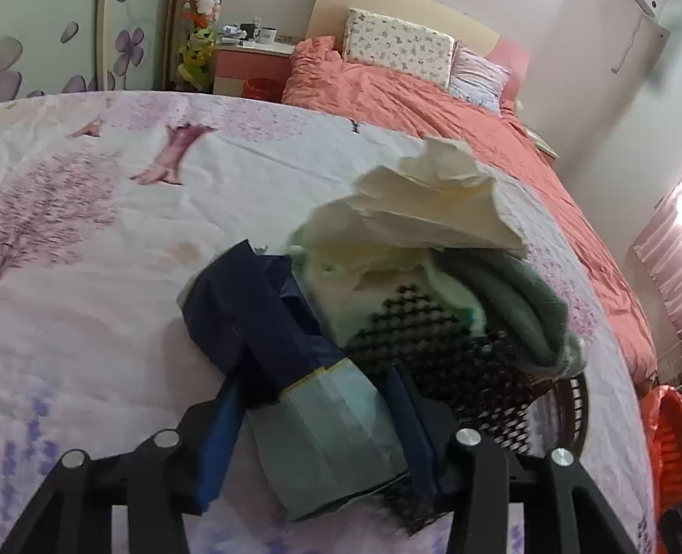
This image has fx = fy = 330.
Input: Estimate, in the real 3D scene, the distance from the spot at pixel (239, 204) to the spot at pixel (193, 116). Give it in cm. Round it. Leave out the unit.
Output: 14
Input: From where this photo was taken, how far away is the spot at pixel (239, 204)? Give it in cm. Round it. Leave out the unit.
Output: 20
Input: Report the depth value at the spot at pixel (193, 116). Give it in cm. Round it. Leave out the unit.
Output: 26
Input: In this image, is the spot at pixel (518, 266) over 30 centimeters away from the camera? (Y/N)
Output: N
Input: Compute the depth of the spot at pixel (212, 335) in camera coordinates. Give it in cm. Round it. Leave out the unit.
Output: 12
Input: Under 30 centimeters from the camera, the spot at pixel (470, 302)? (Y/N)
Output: Y
